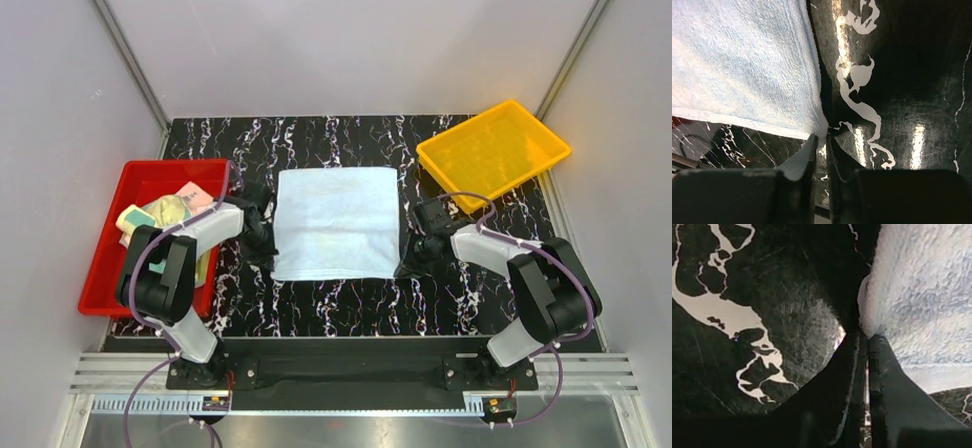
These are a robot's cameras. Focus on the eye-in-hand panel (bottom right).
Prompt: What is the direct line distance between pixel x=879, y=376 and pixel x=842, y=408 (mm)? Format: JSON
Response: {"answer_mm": 20}

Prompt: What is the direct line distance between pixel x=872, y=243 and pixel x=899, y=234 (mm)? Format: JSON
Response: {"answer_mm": 8}

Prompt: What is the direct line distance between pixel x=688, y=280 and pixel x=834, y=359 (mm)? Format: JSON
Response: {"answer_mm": 49}

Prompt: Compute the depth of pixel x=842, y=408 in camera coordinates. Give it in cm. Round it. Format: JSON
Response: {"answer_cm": 9}

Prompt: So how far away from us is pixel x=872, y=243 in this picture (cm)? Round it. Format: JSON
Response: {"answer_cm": 13}

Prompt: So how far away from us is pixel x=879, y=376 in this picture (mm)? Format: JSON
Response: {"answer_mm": 103}

